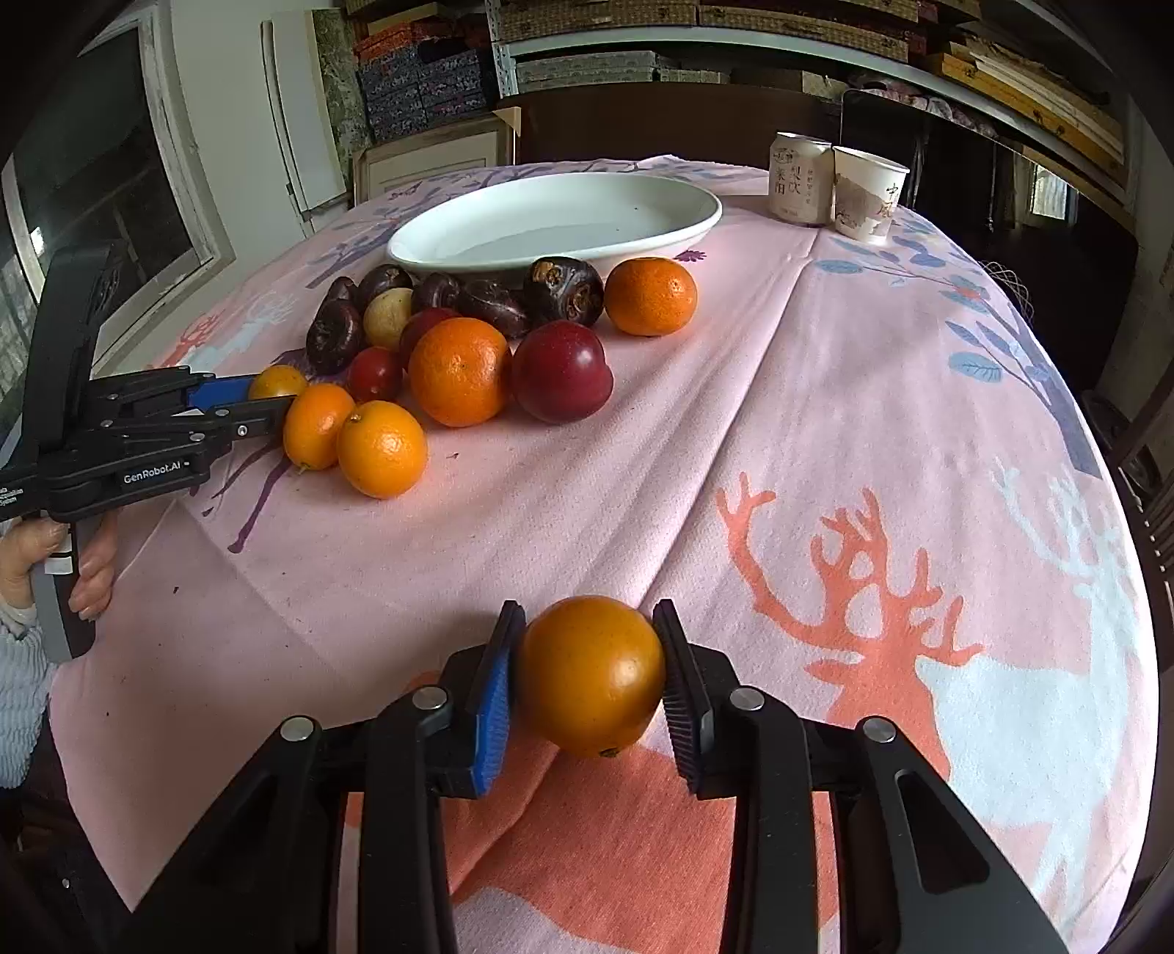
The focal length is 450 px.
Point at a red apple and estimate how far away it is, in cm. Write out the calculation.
Location: (564, 379)
Opposite edges: (542, 326), (575, 420)
Size in the image = √((575 - 542)² + (420 - 326)²) = 100 px
Actual size ≈ 3.9 cm
Depth = focal length · actual size / size in the image = 450 · 3.9 / 100 = 17.6 cm
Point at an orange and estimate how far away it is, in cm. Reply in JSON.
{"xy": [588, 664], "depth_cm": 8.9}
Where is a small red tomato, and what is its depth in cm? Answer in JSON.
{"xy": [376, 372], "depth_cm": 19.5}
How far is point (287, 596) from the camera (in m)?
0.139
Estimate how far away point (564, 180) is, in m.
0.366
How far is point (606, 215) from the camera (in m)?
0.341
